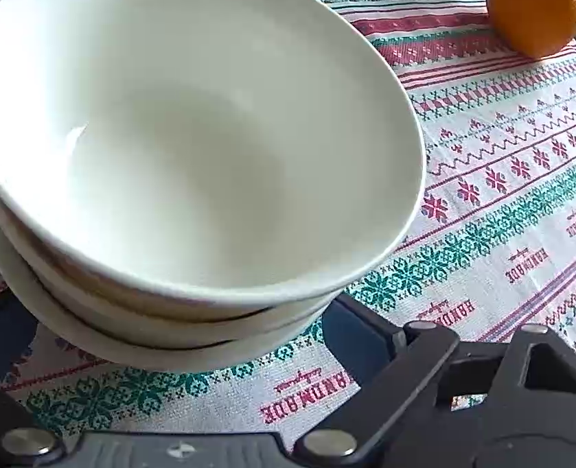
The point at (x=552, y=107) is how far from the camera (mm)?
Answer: Roughly 341 mm from the viewpoint.
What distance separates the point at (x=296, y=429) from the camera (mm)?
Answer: 172 mm from the camera.
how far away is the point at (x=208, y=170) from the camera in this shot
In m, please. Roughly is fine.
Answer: About 0.14 m.
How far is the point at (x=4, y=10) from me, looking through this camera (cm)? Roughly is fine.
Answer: Around 9 cm.
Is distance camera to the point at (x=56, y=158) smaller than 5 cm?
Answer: No.
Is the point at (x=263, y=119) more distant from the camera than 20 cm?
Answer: No.
